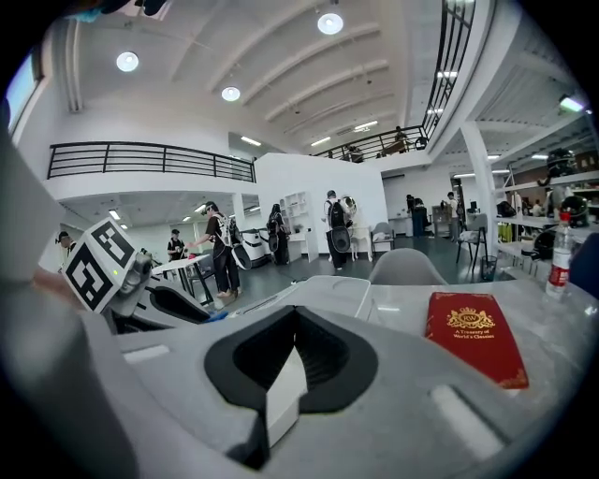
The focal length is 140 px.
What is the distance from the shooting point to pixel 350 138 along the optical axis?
20.558 ft

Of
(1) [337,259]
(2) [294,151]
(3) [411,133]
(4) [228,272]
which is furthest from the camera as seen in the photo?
(2) [294,151]

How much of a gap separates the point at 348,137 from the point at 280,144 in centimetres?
361.2

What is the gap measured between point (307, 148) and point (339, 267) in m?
7.579

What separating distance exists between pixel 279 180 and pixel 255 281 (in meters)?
3.098

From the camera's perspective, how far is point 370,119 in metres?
5.291

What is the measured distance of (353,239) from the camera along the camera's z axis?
322.5cm

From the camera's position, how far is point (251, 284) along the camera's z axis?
8.692ft

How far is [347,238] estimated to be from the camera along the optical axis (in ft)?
9.170

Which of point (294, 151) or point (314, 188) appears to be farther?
point (294, 151)

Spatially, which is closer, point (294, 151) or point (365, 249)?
point (365, 249)

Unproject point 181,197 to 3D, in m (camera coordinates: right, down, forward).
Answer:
(-3.629, -1.256, 3.699)

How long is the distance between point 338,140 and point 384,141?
3.274 metres

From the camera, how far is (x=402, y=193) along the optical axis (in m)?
4.311

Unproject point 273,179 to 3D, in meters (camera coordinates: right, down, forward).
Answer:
(-0.705, -1.895, 4.386)

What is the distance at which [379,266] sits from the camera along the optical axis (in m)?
0.677

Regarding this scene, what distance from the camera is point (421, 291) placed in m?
0.360

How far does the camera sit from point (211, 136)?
12.413 ft

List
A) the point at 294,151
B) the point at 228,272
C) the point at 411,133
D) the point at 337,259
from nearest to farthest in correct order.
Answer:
the point at 228,272 → the point at 337,259 → the point at 411,133 → the point at 294,151

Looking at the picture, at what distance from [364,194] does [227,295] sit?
3535 millimetres

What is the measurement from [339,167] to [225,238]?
305.9cm

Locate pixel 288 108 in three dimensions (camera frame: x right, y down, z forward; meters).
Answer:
(-0.288, -5.599, 4.862)
